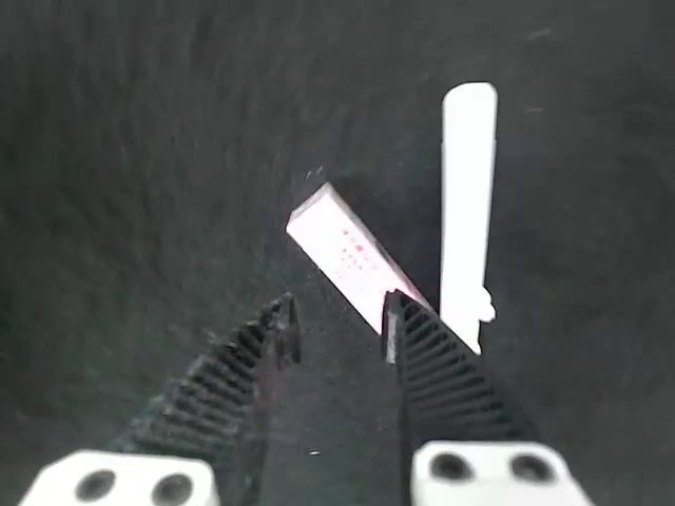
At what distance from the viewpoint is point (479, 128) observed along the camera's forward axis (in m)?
0.14

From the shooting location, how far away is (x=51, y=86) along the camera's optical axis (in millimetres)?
141

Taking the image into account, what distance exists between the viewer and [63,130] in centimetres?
14.5

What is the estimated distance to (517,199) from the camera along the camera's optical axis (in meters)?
0.15

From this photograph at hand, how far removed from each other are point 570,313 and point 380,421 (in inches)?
3.06

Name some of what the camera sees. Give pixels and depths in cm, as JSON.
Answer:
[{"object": "pink eraser", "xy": [353, 254], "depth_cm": 14.7}]

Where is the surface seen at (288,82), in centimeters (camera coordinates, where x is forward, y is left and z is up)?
(14.2, 1.3, 4.9)

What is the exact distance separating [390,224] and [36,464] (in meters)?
0.16

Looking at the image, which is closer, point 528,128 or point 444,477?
point 444,477

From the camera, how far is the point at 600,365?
0.565 feet

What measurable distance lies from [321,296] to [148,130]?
0.08 metres

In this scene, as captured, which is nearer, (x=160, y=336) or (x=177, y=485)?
(x=177, y=485)

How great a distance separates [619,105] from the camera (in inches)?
5.75

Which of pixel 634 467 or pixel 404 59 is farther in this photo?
pixel 634 467

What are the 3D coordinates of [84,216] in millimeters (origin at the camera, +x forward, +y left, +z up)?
(153, 78, 10)

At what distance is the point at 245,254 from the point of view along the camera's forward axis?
0.16 metres

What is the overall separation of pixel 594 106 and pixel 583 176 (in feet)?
0.07

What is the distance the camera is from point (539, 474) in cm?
7.5
